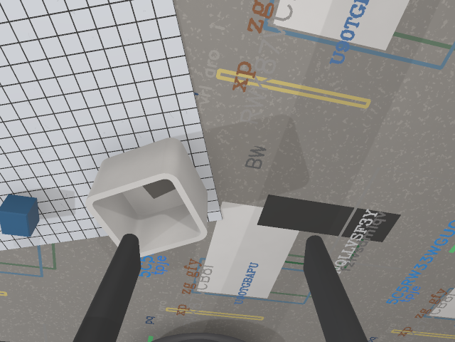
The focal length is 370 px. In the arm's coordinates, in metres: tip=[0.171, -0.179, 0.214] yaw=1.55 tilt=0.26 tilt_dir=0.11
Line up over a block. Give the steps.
Block: at (19, 215)
Going straight down, the gripper lands at: (215, 33)
Gap right in the image ≈ -0.210 m
Gap up in the image ≈ -0.181 m
Image right, in the arm's axes = (cos(yaw), sin(yaw)) = (cos(1.55), sin(1.55)) = (0.021, 1.000)
Image up, in the arm's axes = (-sin(yaw), cos(yaw)) = (-1.000, 0.021)
Move = gap right × image right + gap up × image up = -0.210 × (0.021, 1.000) + (-0.181) × (-1.000, 0.021) = (0.177, -0.214) m
Goal = tip + move = (0.171, -0.179) + (0.177, -0.214) = (0.348, -0.393) m
Length of the move = √(0.177² + (-0.214)²) = 0.278 m
Already lined up (within 0.02 m)? 0.278 ≥ 0.02, so no
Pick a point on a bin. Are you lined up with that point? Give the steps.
Bin: at (144, 211)
Going straight down, the gripper lands at: (215, 33)
Gap right in the image ≈ -0.084 m
Gap up in the image ≈ -0.202 m
Image right, in the arm's axes = (cos(yaw), sin(yaw)) = (cos(1.55), sin(1.55)) = (0.021, 1.000)
Image up, in the arm's axes = (-sin(yaw), cos(yaw)) = (-1.000, 0.021)
Move = gap right × image right + gap up × image up = -0.084 × (0.021, 1.000) + (-0.202) × (-1.000, 0.021) = (0.200, -0.088) m
Goal = tip + move = (0.171, -0.179) + (0.200, -0.088) = (0.371, -0.267) m
Length of the move = √(0.200² + (-0.088)²) = 0.219 m
Lined up (within 0.02 m)? 0.219 ≥ 0.02, so no
